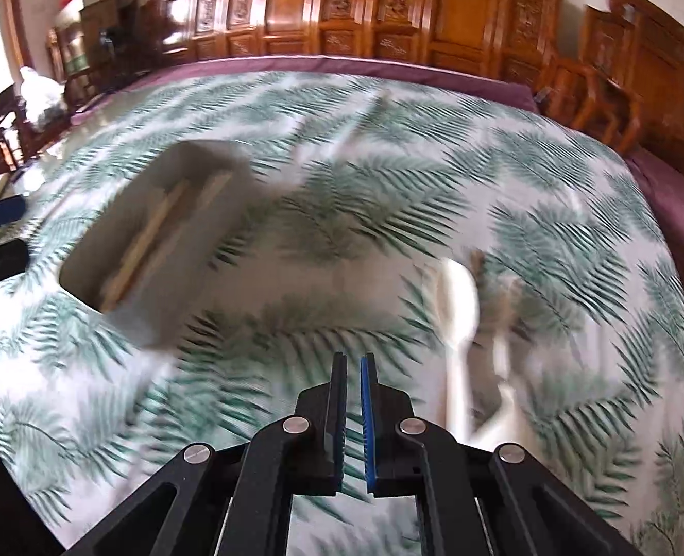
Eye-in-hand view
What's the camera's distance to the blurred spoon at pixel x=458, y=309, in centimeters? 21.3 cm or so.
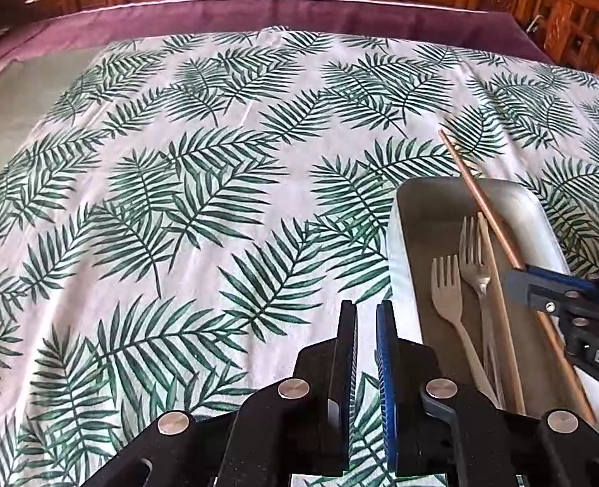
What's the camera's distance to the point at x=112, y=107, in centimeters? 44.0 cm or so.
